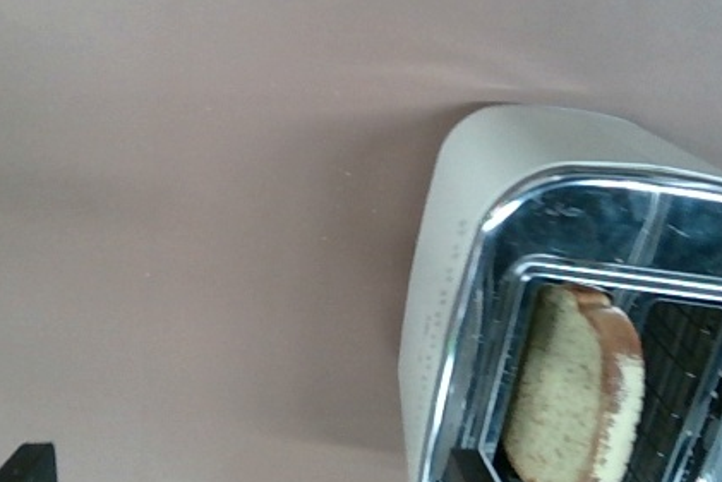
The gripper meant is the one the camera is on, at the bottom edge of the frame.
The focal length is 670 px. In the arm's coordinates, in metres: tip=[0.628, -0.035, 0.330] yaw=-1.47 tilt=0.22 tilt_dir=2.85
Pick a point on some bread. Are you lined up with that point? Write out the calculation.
Bread: at (575, 410)
Spot straight below the gripper: (321, 158)
Offset right in the image ≈ 0.122 m
Offset up in the image ≈ -0.067 m
Image right, in the arm's axes = (cos(yaw), sin(yaw)) = (cos(-1.47), sin(-1.47)) = (0.101, -0.995)
Image up, in the arm's axes = (-sin(yaw), cos(yaw)) = (0.995, 0.101)
Move = offset right × image right + offset up × image up = 0.122 × (0.101, -0.995) + (-0.067) × (0.995, 0.101) = (-0.054, -0.128) m
Target = tip + move = (0.628, -0.035) + (-0.054, -0.128) = (0.574, -0.163) m
Length of the move = √((-0.054)² + (-0.128)²) = 0.139 m
Lined up (within 0.02 m)? 0.139 ≥ 0.02, so no
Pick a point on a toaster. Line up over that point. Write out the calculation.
Toaster: at (547, 192)
Spot straight below the gripper: (321, 158)
Offset right in the image ≈ 0.107 m
Offset up in the image ≈ 0.026 m (measured parallel to the ground, though from here the point appears below the landing spot)
Image right, in the arm's axes = (cos(yaw), sin(yaw)) = (cos(-1.47), sin(-1.47)) = (0.101, -0.995)
Image up, in the arm's axes = (-sin(yaw), cos(yaw)) = (0.995, 0.101)
Move = offset right × image right + offset up × image up = 0.107 × (0.101, -0.995) + 0.026 × (0.995, 0.101) = (0.037, -0.104) m
Target = tip + move = (0.628, -0.035) + (0.037, -0.104) = (0.665, -0.139) m
Length of the move = √(0.037² + (-0.104)²) = 0.110 m
Lined up to begin with (within 0.02 m)? 0.110 ≥ 0.02, so no
